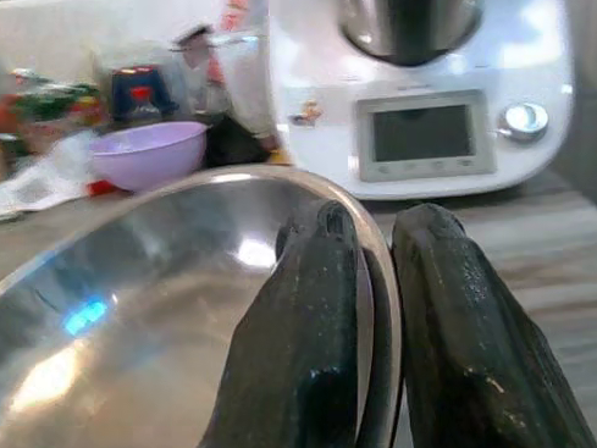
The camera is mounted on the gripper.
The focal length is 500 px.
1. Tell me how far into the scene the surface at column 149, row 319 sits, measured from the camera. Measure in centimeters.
19.6 cm.
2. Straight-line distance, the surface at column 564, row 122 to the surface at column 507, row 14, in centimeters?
12.9 cm.
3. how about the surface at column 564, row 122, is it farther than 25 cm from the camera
Yes.
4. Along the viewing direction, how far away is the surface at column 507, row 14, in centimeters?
46.2 cm.
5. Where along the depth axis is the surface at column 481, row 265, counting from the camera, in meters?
0.074 m.
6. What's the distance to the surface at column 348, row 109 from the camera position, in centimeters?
46.6 cm.
